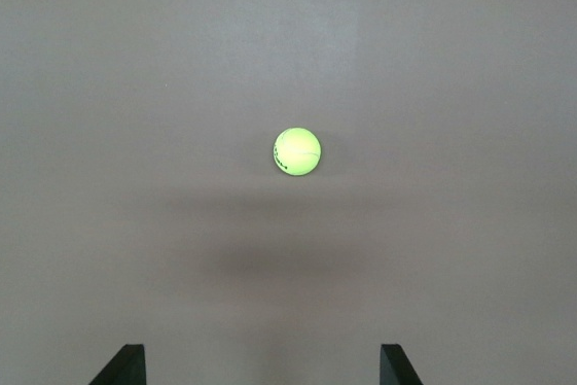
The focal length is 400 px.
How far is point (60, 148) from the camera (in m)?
0.58
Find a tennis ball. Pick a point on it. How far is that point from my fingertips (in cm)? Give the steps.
Where the fingertips would meet: pixel (264, 350), depth ≈ 16.4 cm
Tennis ball: pixel (296, 150), depth ≈ 52.9 cm
Ahead = object depth − fingertip depth = 52.9 − 16.4 = 36.5 cm
Right of the fingertips ≈ 2.0 cm
Down from the fingertips ≈ -12.7 cm
Total distance = √(ahead² + right² + down²) = √(36.5² + 2.0² + (-12.7)²) = 38.7 cm
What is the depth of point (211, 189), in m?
0.60
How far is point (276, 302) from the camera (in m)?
0.64
